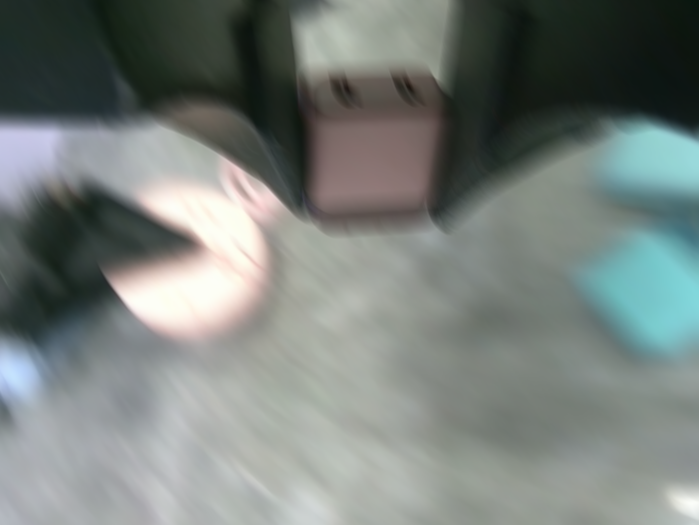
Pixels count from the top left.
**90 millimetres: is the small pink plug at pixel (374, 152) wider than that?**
No

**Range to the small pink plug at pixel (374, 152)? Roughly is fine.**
116 millimetres

